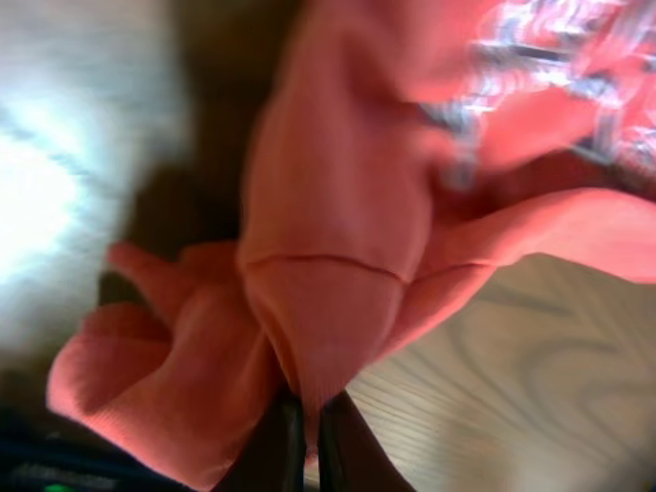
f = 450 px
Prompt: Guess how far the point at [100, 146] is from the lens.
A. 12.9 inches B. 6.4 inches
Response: B

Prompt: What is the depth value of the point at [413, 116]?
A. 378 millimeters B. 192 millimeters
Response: B

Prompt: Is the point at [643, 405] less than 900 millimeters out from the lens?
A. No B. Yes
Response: B

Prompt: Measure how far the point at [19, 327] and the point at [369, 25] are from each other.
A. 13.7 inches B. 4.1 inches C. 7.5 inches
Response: C

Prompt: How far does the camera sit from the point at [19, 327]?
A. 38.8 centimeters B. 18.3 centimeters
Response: B

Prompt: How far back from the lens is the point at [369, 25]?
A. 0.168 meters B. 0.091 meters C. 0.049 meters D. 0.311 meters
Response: A

